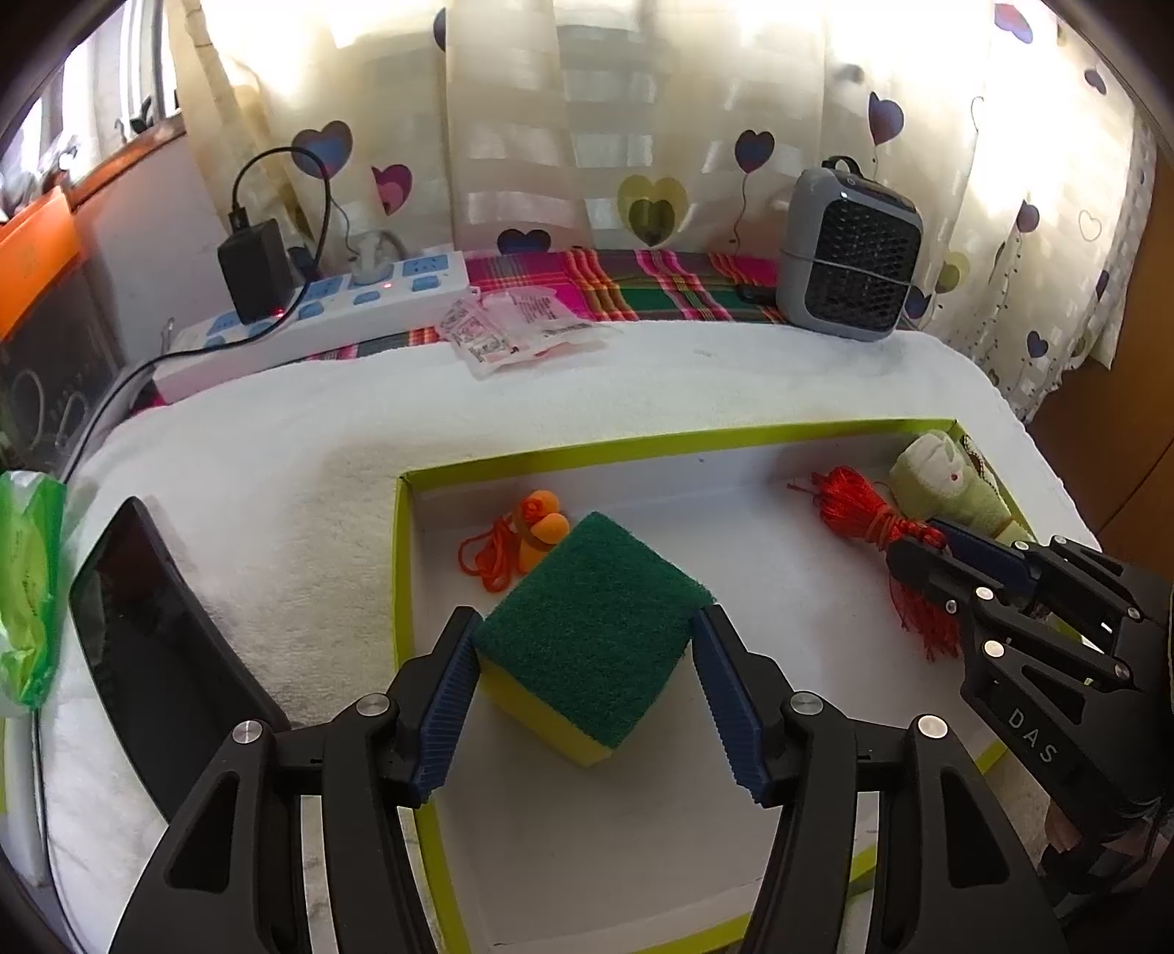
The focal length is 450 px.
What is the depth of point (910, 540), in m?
0.137
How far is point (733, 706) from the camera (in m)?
0.081
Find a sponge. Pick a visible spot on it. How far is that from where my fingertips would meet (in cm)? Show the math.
Where the fingertips would meet: pixel (584, 616), depth ≈ 13.1 cm
Sponge: pixel (585, 643), depth ≈ 10.8 cm
Ahead = object depth − fingertip depth = 10.8 − 13.1 = -2.3 cm
Right of the fingertips ≈ 0.0 cm
Down from the fingertips ≈ 0.1 cm
Total distance = √(ahead² + right² + down²) = √((-2.3)² + 0.0² + 0.1²) = 2.3 cm
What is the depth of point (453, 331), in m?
0.236
